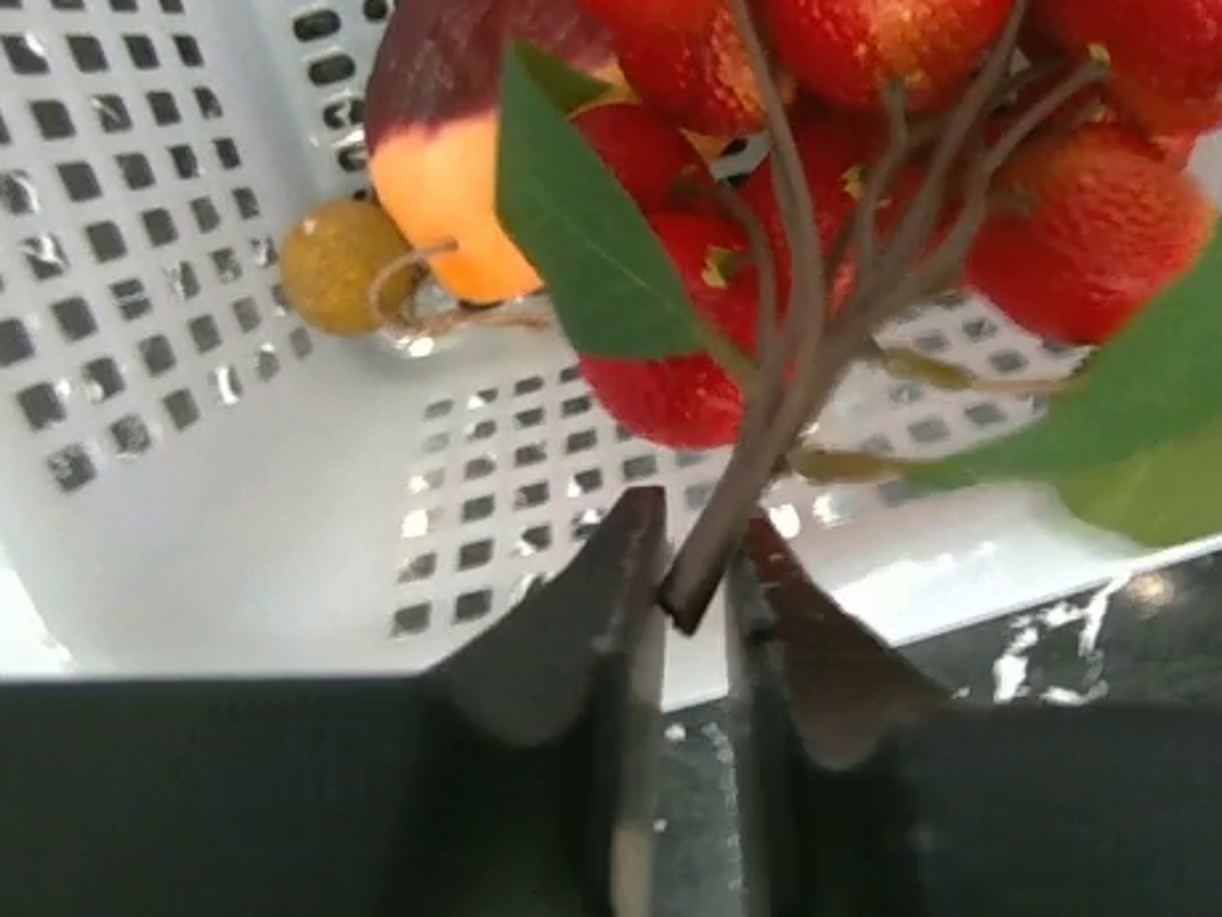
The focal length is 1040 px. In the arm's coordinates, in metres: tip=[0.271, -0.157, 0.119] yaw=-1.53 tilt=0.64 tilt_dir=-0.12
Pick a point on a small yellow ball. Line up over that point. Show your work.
Small yellow ball: at (349, 261)
Spot straight below the gripper: (697, 524)
Gap right in the image ≈ -0.064 m
Gap up in the image ≈ 0.029 m
Image right, in the arm's axes = (cos(yaw), sin(yaw)) = (cos(-1.53), sin(-1.53)) = (0.041, -0.999)
Image up, in the arm's axes = (-sin(yaw), cos(yaw)) = (0.999, 0.041)
Move = gap right × image right + gap up × image up = -0.064 × (0.041, -0.999) + 0.029 × (0.999, 0.041) = (0.026, 0.065) m
Target = tip + move = (0.271, -0.157) + (0.026, 0.065) = (0.297, -0.092) m
Distance to move = √(0.026² + 0.065²) = 0.070 m
Lined up to begin with (within 0.02 m)? 0.070 ≥ 0.02, so no
